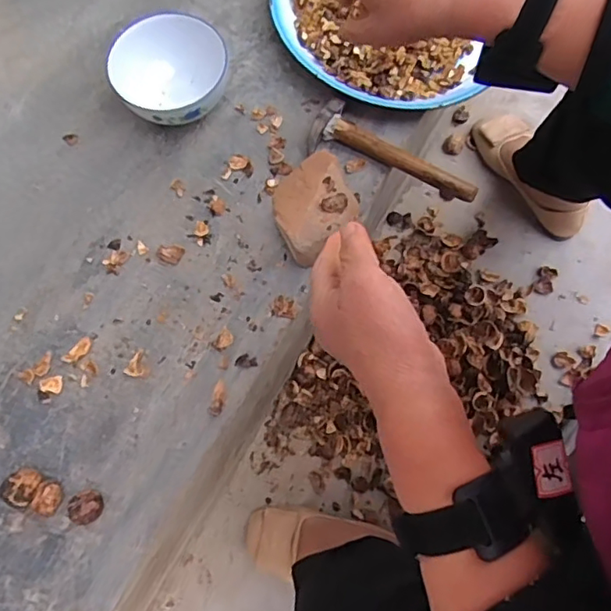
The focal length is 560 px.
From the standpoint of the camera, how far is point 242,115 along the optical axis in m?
0.71

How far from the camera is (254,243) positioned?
67.0 cm

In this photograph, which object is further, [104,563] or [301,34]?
[301,34]

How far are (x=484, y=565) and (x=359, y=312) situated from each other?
140 mm

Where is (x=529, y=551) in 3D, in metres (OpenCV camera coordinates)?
(0.110, 0.119, 0.274)

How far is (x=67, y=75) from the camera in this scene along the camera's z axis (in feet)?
2.46

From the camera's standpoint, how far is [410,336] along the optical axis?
303 millimetres

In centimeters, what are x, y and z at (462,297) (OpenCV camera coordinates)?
(24.0, -1.4, 83.5)

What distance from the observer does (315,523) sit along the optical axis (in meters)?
0.72

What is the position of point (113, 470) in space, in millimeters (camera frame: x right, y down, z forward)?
(-198, 169, 612)

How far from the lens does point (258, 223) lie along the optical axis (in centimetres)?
67.5

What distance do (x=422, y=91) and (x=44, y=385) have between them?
0.57 m

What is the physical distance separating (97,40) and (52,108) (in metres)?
0.11

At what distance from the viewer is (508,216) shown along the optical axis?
894 mm

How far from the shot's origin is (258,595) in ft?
2.47

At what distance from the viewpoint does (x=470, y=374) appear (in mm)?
792

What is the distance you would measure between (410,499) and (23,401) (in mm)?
493

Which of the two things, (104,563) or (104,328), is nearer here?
(104,563)

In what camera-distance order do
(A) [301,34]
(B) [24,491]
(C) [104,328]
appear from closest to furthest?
(B) [24,491], (C) [104,328], (A) [301,34]

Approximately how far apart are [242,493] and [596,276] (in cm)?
63.6

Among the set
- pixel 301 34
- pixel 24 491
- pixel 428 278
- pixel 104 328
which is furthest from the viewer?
pixel 428 278

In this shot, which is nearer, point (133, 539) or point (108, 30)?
point (133, 539)

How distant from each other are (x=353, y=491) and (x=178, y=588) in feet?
0.83
